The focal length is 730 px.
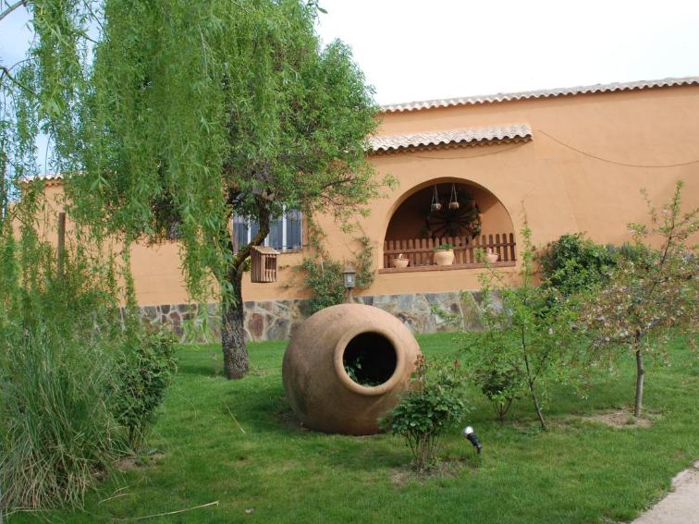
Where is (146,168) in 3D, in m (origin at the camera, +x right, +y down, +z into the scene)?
(-0.97, -0.45, 3.53)

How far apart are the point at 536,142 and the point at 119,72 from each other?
475 inches

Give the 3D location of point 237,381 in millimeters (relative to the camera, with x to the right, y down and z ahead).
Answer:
(-1383, 1469, 9096)

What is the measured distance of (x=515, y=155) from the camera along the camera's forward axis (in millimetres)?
13987

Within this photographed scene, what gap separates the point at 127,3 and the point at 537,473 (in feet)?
13.8

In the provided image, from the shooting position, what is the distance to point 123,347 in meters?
4.48

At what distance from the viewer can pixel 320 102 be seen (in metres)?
9.55

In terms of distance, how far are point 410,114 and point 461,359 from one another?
7747 millimetres

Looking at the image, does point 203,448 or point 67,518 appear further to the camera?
point 203,448

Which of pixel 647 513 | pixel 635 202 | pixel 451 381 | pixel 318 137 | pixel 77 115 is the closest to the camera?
pixel 77 115

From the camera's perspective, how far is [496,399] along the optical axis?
256 inches

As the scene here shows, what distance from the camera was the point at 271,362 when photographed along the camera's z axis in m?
10.4

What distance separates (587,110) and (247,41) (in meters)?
11.5

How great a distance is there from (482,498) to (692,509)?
51.7 inches

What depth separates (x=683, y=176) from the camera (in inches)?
550

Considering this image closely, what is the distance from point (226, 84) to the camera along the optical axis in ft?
20.2

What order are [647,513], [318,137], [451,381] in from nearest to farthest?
1. [647,513]
2. [451,381]
3. [318,137]

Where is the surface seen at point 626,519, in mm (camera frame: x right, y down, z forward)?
(1693, 1577, 4475)

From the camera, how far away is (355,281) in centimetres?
1385

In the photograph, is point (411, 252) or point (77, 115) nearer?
point (77, 115)

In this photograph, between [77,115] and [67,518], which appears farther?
[67,518]

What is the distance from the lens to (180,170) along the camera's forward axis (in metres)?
3.45

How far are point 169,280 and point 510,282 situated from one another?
22.7ft
